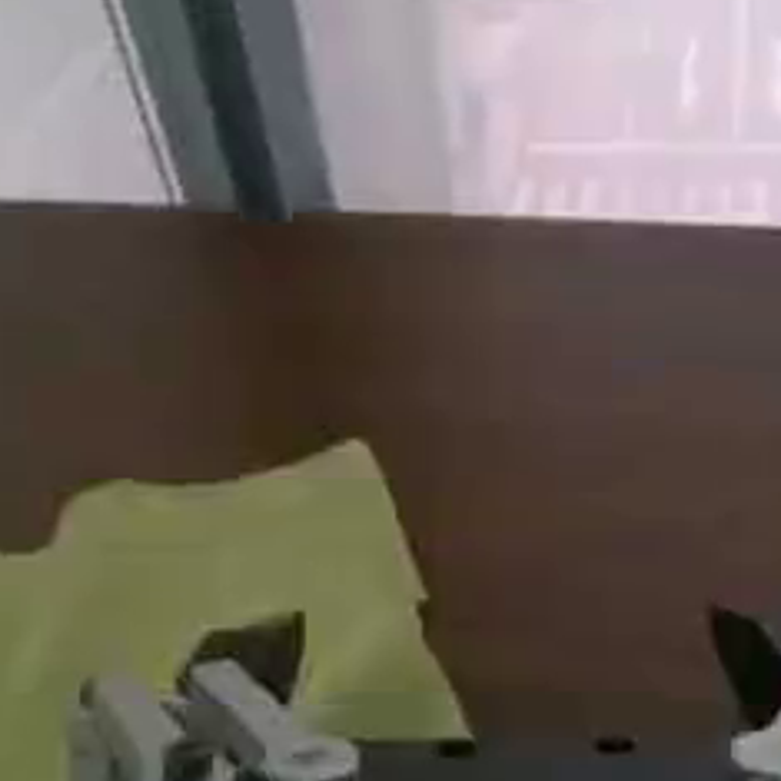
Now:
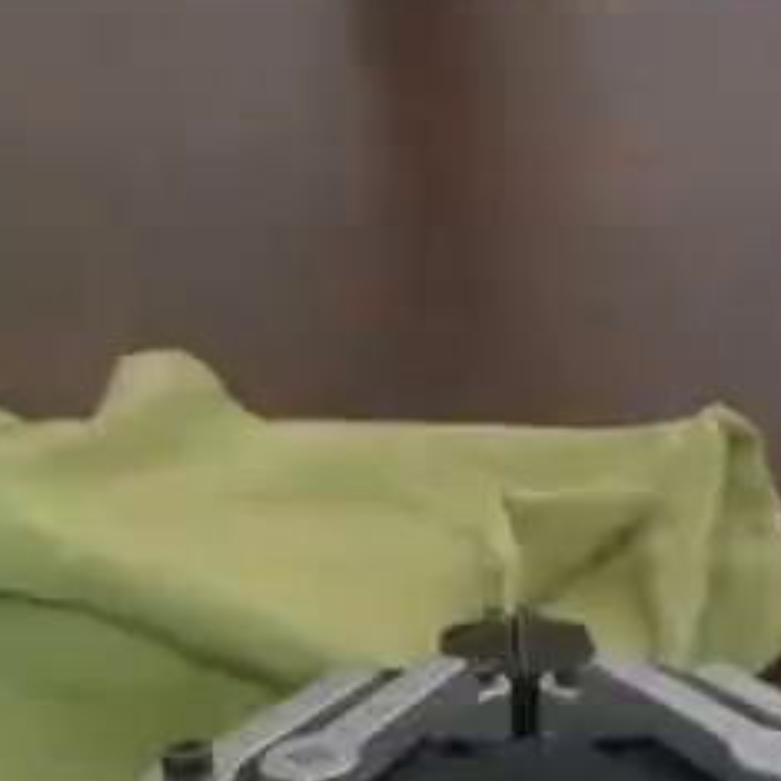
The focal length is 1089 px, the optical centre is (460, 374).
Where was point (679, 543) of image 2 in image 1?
out of view
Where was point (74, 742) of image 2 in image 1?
out of view
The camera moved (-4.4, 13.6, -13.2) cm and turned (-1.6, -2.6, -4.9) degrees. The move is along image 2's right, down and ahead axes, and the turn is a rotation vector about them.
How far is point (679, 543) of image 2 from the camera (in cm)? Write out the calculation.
Same point in image 1: out of view, so can't triangulate
Depth by eye ≈ 26.9 cm
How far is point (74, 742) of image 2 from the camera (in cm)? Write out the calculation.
Same point in image 1: out of view, so can't triangulate
Depth by eye ≈ 24.6 cm
